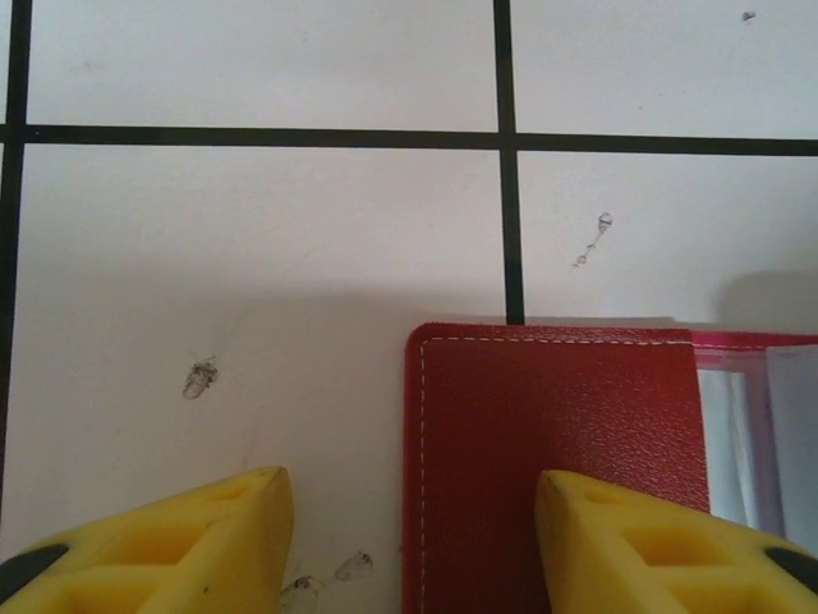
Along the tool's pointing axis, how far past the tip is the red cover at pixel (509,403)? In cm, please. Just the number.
1.0

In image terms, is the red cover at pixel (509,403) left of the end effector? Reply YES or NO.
NO

